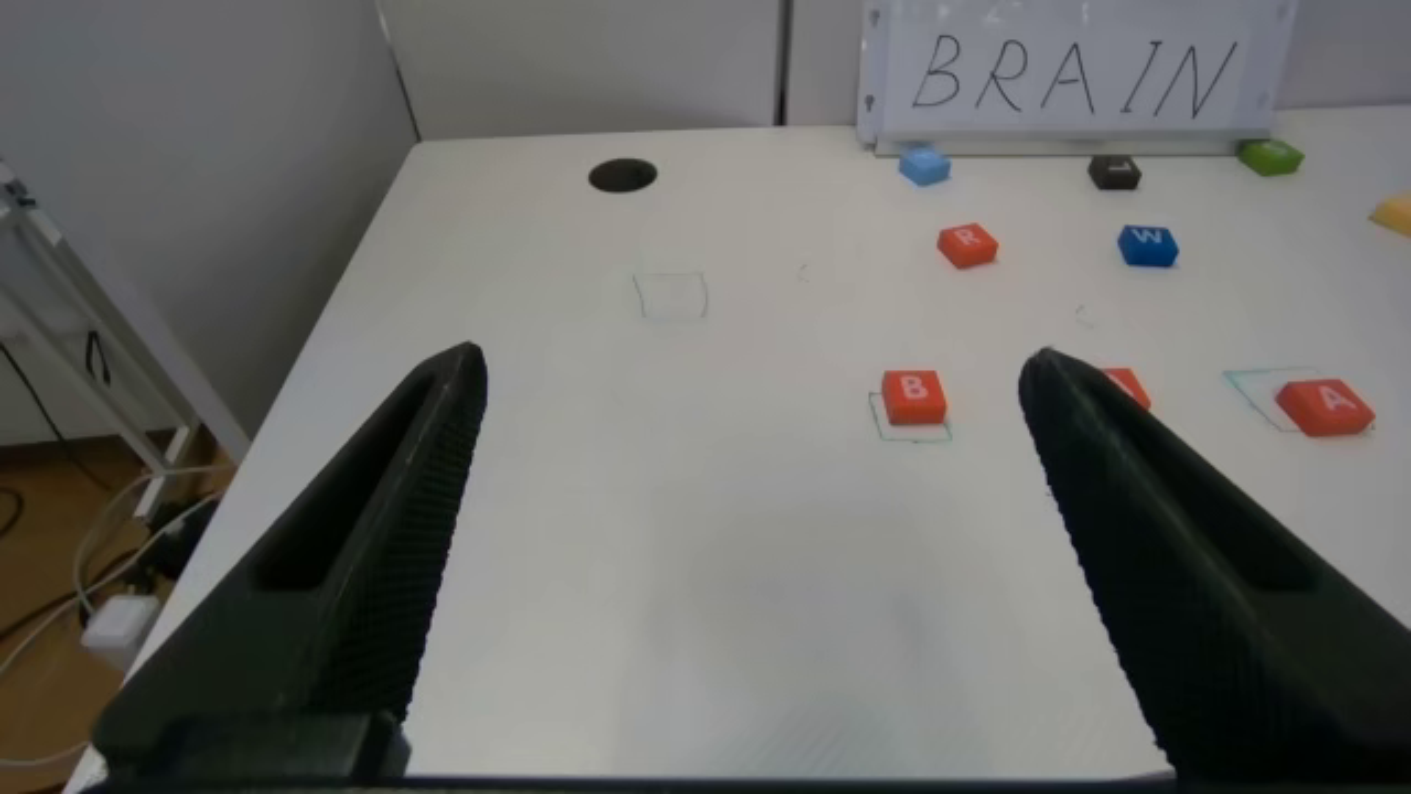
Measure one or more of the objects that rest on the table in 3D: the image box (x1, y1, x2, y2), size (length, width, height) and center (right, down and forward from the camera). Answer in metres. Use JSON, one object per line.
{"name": "red letter block", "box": [882, 371, 948, 426], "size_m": [0.032, 0.028, 0.015], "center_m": [0.117, 0.002, 0.407]}

